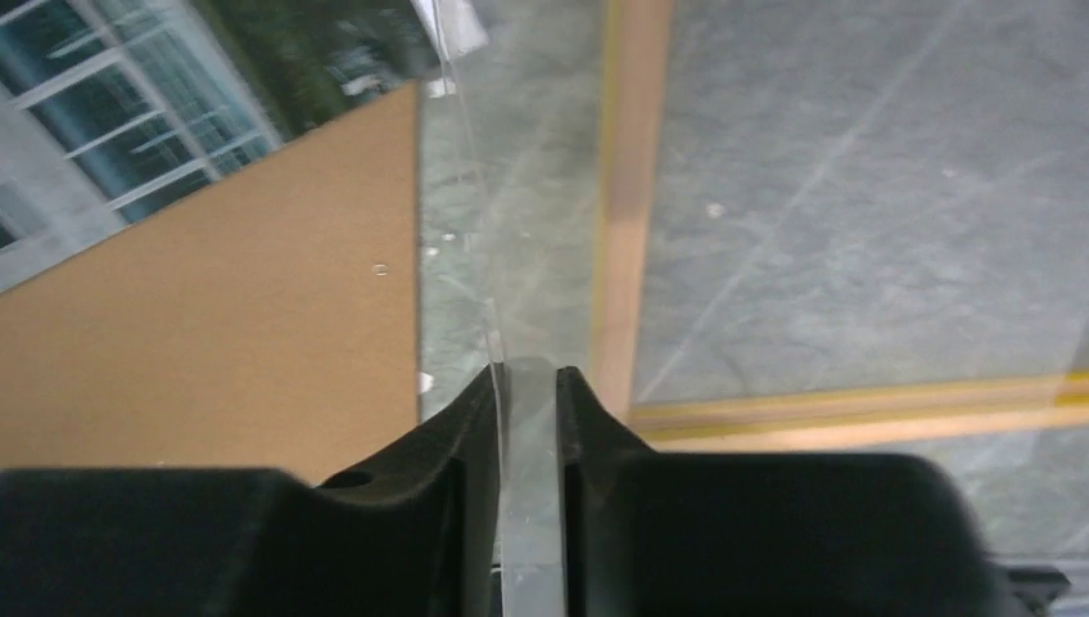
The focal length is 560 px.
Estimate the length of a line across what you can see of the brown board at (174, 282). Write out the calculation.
True size ≈ 13.7 cm
Edges: (25, 282), (415, 282)
Size in the image = 415 - 25 = 390 px
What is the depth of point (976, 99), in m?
0.21
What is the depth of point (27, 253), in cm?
19.2
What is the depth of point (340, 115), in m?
0.18
